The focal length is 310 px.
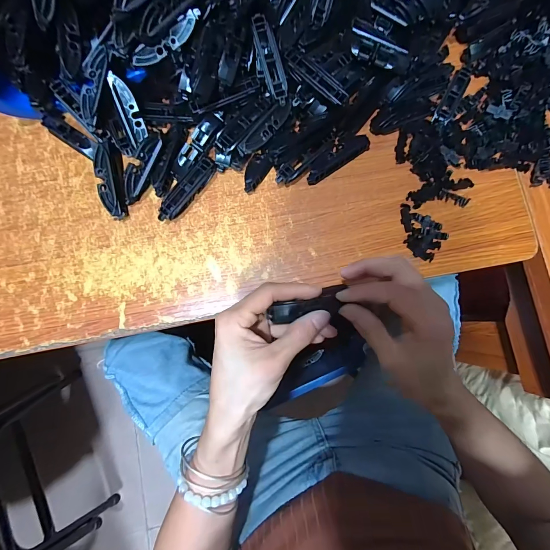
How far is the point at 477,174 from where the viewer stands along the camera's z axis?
34.0 centimetres

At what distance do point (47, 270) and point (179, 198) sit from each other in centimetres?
15.2

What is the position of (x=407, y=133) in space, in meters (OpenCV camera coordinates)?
(0.151, -0.160, 0.341)

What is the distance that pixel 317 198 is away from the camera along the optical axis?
33.6 centimetres

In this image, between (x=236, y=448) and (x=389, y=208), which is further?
(x=389, y=208)

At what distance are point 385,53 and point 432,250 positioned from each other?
0.207 m

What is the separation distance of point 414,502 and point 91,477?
0.874 meters

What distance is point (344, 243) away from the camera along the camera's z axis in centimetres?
33.0

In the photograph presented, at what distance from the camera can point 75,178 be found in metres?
0.342

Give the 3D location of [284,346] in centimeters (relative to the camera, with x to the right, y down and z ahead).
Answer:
(0.7, 5.1, 21.5)

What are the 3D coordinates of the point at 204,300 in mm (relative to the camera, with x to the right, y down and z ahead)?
(-72, 27, 320)

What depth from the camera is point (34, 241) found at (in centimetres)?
33.1

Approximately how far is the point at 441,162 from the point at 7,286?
18.58 inches

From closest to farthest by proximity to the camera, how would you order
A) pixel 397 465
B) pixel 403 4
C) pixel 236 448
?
pixel 236 448 → pixel 403 4 → pixel 397 465

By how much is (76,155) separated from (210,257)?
18.5 centimetres

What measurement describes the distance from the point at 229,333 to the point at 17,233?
0.274m

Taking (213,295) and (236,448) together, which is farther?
(213,295)

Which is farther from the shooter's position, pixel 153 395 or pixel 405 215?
pixel 153 395

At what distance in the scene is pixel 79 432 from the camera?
911mm

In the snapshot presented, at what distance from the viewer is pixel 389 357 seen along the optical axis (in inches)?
8.70

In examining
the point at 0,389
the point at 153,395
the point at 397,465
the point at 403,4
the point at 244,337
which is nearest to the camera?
the point at 244,337

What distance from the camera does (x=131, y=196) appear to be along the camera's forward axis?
322 mm

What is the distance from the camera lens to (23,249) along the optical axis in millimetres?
330
